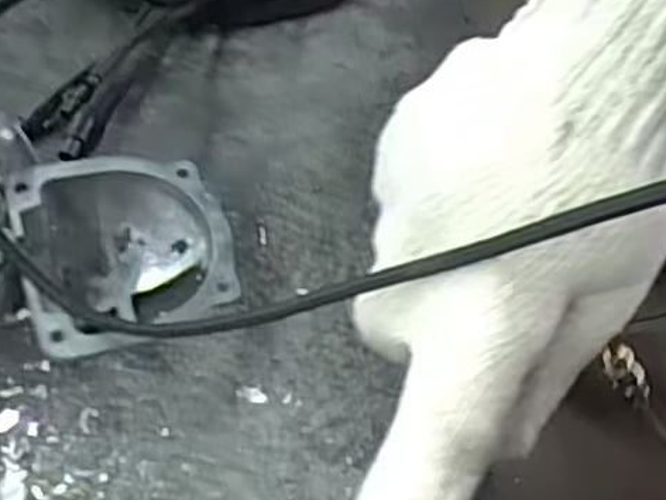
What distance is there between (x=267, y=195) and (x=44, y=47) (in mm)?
180

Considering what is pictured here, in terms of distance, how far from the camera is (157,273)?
1.229 feet

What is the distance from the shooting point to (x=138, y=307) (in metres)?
0.377

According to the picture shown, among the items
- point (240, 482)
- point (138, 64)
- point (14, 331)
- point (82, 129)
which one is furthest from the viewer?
point (138, 64)

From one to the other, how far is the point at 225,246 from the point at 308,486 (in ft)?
0.324

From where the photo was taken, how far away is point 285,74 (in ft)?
1.630

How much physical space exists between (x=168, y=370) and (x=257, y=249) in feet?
0.238

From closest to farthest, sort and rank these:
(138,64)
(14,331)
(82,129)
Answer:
(14,331) → (82,129) → (138,64)

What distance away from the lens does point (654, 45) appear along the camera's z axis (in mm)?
254

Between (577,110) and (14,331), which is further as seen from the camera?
(14,331)

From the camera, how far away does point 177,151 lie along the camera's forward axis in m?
0.453

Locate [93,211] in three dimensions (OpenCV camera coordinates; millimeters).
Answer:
(-99, -16, 373)

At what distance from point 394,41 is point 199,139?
0.138 meters

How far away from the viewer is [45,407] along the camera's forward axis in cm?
34.7

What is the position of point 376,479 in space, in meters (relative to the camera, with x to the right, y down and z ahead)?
(0.012, 0.064, 0.250)

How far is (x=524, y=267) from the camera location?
0.236m

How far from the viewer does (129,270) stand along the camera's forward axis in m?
0.382

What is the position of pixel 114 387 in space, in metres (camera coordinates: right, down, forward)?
(-0.085, 0.053, 0.353)

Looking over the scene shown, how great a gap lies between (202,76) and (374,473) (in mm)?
305

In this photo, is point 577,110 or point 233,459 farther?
point 233,459

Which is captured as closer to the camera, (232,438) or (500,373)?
(500,373)

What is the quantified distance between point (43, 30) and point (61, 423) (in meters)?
0.269

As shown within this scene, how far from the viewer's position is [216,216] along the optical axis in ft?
1.193
